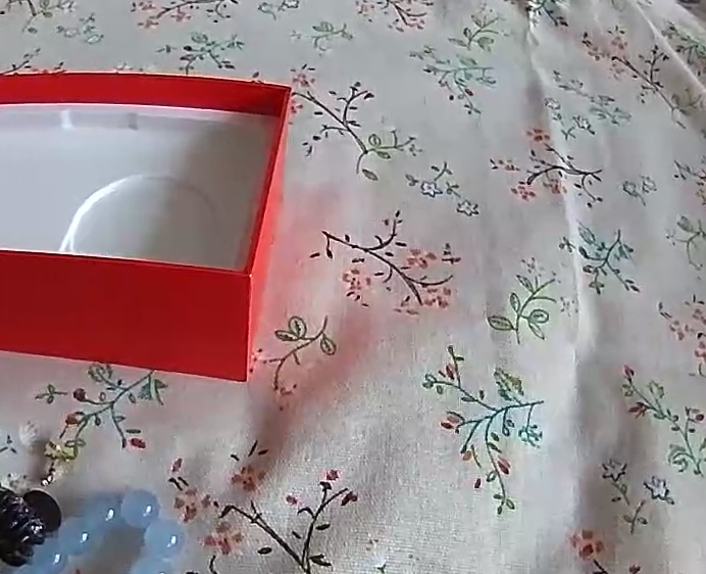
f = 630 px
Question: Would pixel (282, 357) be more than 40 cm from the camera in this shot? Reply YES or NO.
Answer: NO

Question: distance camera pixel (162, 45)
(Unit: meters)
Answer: 0.31 m

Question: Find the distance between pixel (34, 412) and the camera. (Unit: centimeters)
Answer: 19 cm

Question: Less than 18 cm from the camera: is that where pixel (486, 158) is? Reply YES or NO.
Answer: NO

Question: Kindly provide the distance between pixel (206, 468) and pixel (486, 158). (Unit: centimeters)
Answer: 19 cm

